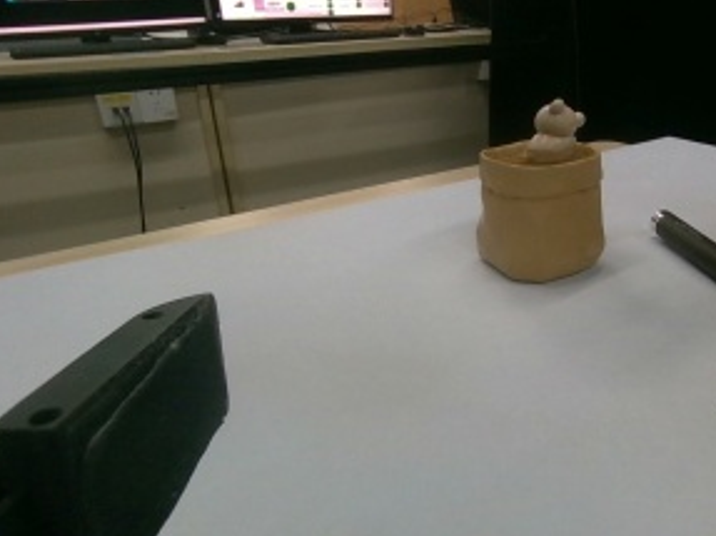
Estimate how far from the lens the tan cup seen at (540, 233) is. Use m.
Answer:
The depth is 0.328 m.
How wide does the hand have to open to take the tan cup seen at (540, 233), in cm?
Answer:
It measures about 7.4 cm.
